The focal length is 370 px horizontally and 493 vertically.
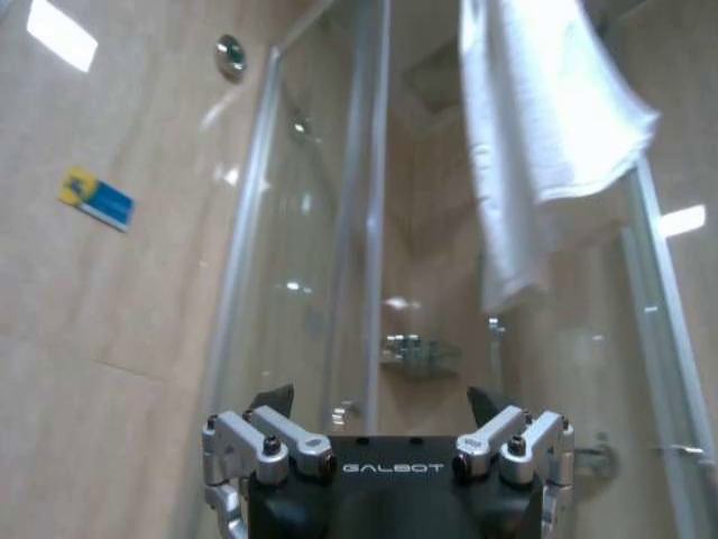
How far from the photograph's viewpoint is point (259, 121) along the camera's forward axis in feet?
3.464

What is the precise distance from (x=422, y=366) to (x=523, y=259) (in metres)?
0.907

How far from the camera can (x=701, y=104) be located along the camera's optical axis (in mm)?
1121

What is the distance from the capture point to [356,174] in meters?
0.719

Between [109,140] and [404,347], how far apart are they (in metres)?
1.028

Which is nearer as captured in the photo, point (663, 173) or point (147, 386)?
point (147, 386)

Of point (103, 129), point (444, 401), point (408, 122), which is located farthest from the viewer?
point (408, 122)

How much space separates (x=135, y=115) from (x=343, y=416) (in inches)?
27.34

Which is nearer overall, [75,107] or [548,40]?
[548,40]

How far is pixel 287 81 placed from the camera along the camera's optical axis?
113.5 centimetres

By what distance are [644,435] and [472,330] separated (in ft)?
1.895

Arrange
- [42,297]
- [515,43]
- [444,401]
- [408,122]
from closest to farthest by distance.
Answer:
1. [515,43]
2. [42,297]
3. [444,401]
4. [408,122]

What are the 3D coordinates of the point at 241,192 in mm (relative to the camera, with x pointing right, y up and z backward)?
(-330, 165, -984)

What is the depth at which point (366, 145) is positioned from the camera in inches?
29.12

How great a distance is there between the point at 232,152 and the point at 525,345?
105.4 cm

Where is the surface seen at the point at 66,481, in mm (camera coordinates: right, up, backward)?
(-515, -269, -624)

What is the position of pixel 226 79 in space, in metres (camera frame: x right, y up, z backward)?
(-0.385, 0.407, -1.014)

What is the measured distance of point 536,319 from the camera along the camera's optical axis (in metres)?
1.253

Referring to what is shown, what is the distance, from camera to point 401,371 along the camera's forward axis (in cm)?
140.0

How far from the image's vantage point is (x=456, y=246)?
152.7 cm

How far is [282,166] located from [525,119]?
733 millimetres

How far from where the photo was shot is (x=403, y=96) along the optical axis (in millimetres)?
1341

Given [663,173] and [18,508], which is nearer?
[18,508]
